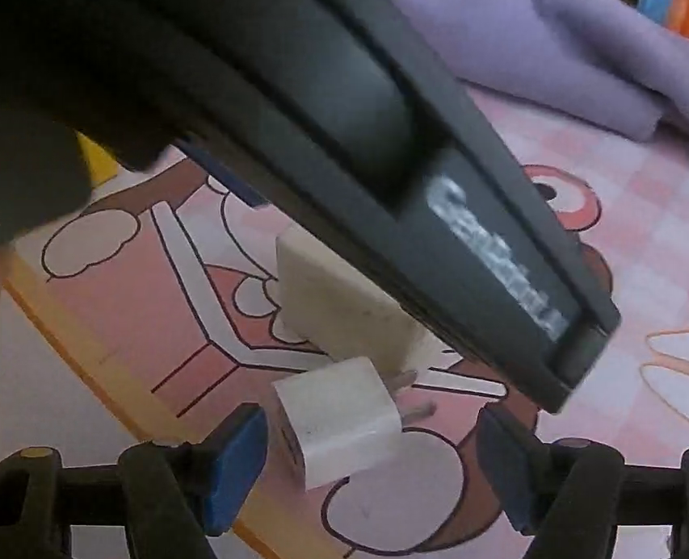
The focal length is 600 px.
how far away is the spot at pixel (628, 251) from the camera in this shot
Use a full sentence.
Answer:
By my estimate, the spot at pixel (628, 251) is 242 millimetres from the camera.
Which is nearer in depth, the spot at pixel (667, 260) or the spot at pixel (210, 513)? Use a full sentence.
Answer:
In this photo, of the spot at pixel (667, 260) and the spot at pixel (210, 513), the one closer to the camera is the spot at pixel (210, 513).
Check whether the spot at pixel (341, 490) lies at a greater depth than the spot at pixel (52, 517). Answer yes or no.
Answer:
yes
Give me the range from the camera to the spot at pixel (490, 4). Use a full sentence.
Answer:
The spot at pixel (490, 4) appears at a camera distance of 313 millimetres.
In three-dimensional space, how far apart are the spot at pixel (52, 517) and the spot at pixel (628, 251)? Use a full sentence.
Answer:
The segment joining the spot at pixel (52, 517) and the spot at pixel (628, 251) has a length of 241 millimetres.
I'd like to know the distance between the spot at pixel (210, 513) and the spot at pixel (75, 414). Use a full sentence.
Answer:
From the spot at pixel (210, 513) to the spot at pixel (75, 414) it is 103 millimetres.
Please verify whether the lens is less than 290 millimetres from the spot at pixel (75, 414). Answer yes or no.
Answer:
yes
